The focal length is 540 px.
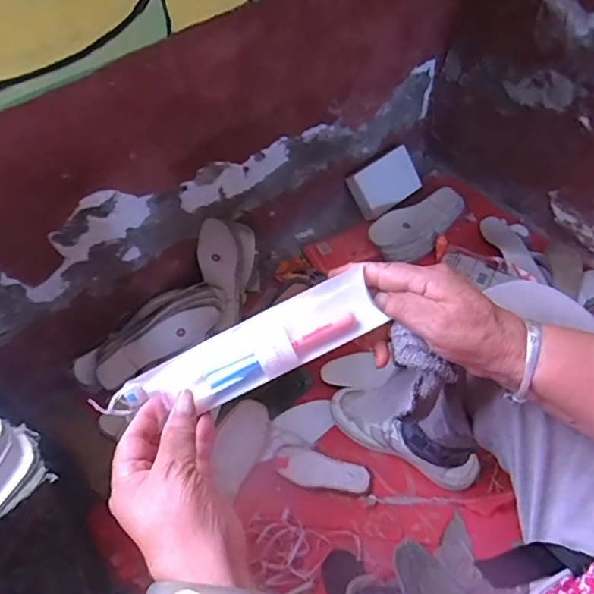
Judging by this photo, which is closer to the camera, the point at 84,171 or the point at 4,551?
the point at 4,551

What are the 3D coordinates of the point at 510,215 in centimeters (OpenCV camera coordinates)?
(46.5, -17.7, 116.7)

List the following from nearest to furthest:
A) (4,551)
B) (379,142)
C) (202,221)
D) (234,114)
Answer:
(4,551) < (234,114) < (202,221) < (379,142)

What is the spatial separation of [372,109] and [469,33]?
8.93 inches

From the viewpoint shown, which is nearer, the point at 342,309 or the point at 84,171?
the point at 342,309

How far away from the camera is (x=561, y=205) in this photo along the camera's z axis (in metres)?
1.067

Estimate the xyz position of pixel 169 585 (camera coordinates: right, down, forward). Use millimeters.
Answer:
(-72, 162, 301)

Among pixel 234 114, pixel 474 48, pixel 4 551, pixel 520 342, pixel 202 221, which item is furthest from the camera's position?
pixel 474 48

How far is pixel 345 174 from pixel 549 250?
17.74 inches

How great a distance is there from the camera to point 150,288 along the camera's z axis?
949 millimetres

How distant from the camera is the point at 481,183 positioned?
1206 millimetres

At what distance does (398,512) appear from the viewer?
31.88 inches

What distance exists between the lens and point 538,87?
0.974 meters

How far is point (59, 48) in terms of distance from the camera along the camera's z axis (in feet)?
1.927

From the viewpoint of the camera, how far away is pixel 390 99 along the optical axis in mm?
1092

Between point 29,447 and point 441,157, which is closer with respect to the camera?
point 29,447

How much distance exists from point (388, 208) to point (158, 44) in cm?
60.9

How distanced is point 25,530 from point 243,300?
23.12 inches

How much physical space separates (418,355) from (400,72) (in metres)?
0.842

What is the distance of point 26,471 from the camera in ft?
1.233

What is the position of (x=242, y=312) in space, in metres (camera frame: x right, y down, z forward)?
(-0.107, 0.030, 1.052)

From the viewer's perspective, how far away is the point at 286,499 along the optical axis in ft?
2.682

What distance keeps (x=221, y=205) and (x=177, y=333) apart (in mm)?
238
